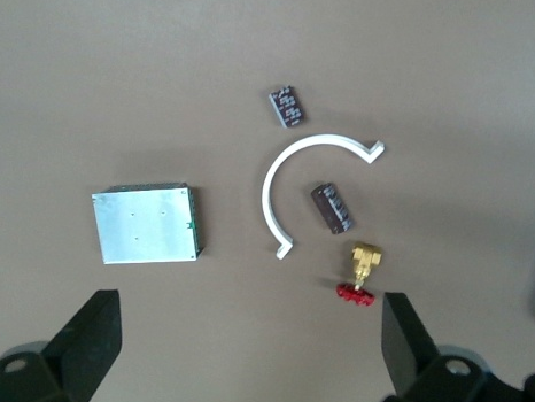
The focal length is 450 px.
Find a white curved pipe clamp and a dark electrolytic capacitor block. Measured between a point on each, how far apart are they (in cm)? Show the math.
White curved pipe clamp: at (369, 155), depth ≈ 55.1 cm
Dark electrolytic capacitor block: at (325, 195), depth ≈ 56.2 cm
Difference in the image plane ≈ 7.3 cm
Depth difference = 56.2 − 55.1 = 1.1 cm
Distance = √(difference in the image plane² + depth difference²) = √(7.3² + 1.1²) = 7.4 cm
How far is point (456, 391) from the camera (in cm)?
9.6
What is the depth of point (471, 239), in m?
0.582
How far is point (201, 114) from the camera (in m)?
0.586
